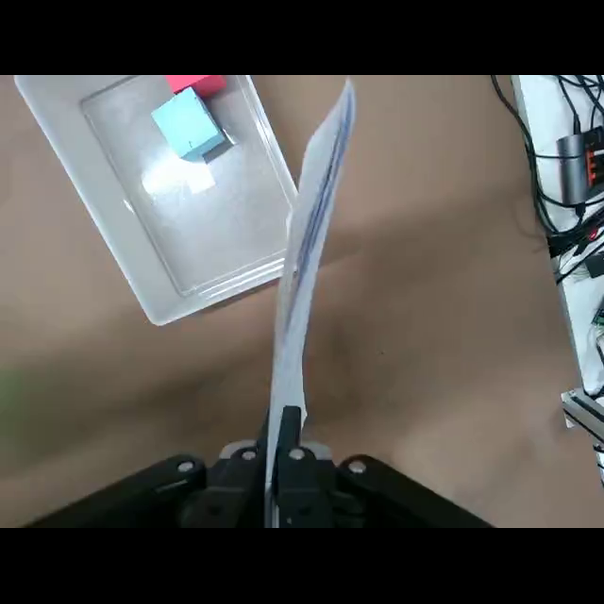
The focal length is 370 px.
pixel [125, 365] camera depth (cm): 60
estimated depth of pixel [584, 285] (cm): 59
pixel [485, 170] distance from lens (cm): 53
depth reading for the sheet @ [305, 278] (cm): 12
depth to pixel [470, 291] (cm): 58
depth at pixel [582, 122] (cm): 51
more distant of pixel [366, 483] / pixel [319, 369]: pixel [319, 369]
